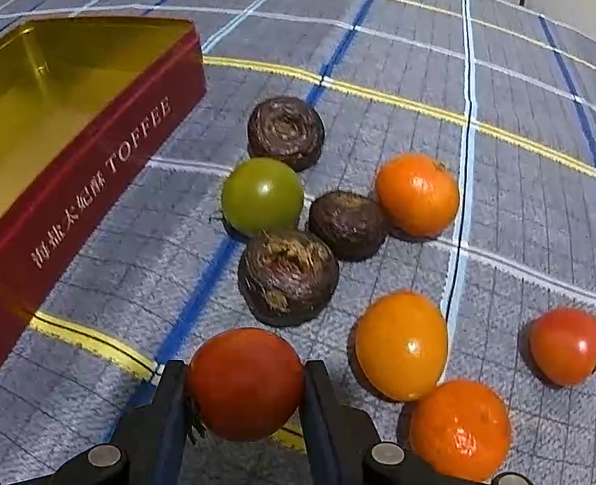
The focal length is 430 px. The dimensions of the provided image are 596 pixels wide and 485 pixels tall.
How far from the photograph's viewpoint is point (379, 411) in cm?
15.2

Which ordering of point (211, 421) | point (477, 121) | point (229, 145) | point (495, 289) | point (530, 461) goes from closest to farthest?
1. point (211, 421)
2. point (530, 461)
3. point (495, 289)
4. point (229, 145)
5. point (477, 121)

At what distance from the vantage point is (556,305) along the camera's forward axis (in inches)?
7.19

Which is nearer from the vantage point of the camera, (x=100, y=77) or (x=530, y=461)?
(x=530, y=461)

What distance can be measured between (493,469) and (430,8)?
0.43m

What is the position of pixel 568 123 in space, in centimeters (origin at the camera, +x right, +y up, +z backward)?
(21.6, 9.5, -28.1)

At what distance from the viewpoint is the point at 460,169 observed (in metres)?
0.24

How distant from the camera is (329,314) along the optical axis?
17.7 centimetres

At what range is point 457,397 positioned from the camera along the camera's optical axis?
0.13 meters

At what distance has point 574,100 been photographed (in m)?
0.31

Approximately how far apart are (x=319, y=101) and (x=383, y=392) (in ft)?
0.63

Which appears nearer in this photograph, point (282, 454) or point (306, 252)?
point (282, 454)

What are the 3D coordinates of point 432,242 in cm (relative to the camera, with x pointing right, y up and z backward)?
(6.6, 0.1, -20.3)

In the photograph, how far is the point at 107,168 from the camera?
0.20m

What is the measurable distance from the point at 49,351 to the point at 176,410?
10.1cm

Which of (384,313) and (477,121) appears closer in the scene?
(384,313)

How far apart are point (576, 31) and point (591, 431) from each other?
1.710 ft

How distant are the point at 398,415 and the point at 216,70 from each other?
25.6cm

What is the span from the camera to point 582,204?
227 millimetres

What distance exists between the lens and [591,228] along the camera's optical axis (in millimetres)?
215

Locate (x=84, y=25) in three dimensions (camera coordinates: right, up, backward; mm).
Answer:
(-153, 165, -262)

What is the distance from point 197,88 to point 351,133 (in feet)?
0.33

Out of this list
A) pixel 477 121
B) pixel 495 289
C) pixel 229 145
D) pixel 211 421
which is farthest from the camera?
pixel 477 121
